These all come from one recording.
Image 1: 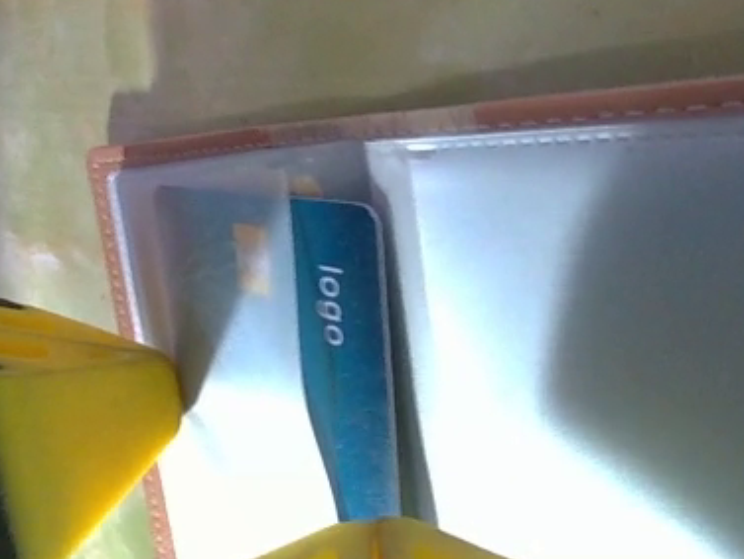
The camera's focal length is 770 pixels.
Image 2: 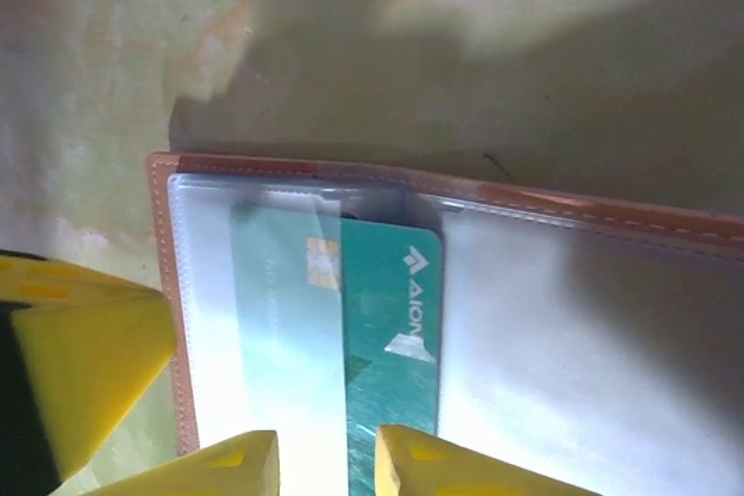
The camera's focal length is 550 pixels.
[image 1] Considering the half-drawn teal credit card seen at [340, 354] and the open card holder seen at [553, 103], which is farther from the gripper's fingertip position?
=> the open card holder
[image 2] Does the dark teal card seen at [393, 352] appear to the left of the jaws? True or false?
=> false
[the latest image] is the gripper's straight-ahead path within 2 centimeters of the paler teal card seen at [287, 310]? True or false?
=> true
